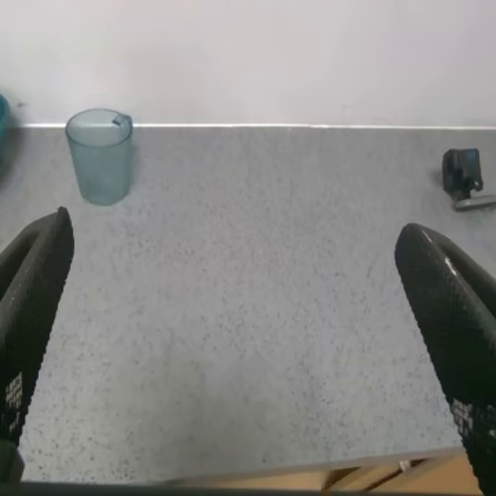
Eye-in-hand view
<question>If this photo were mirrored left to right, would the cup end up on the left half?</question>
<answer>no</answer>
<question>Would it be wrong to say the cup is in the left half of the picture?</question>
<answer>no</answer>
